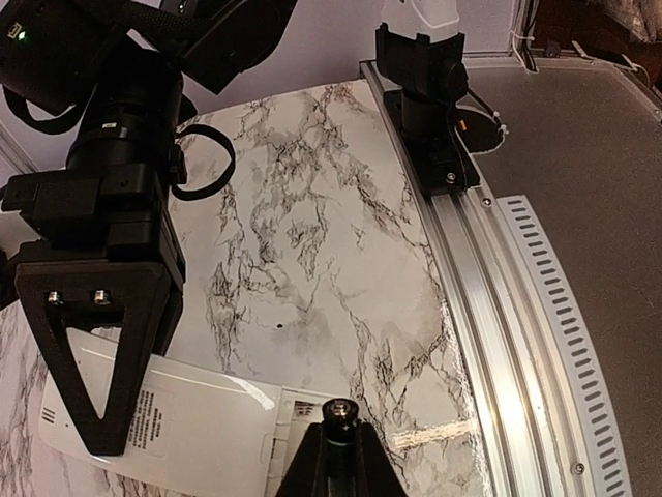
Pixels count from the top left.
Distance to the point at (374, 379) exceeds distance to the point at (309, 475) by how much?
With the point at (309, 475) set to zero depth, the point at (374, 379) sits at 20.9 centimetres.

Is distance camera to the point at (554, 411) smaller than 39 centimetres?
Yes.

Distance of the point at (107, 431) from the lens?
The camera sees the point at (107, 431) at a depth of 10.3 centimetres.

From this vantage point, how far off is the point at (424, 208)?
Relative to the camera, the point at (424, 208) sits at a depth of 35.6 centimetres.

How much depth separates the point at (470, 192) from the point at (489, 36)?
The offset in depth of the point at (489, 36) relative to the point at (470, 192) is 13.2 centimetres.

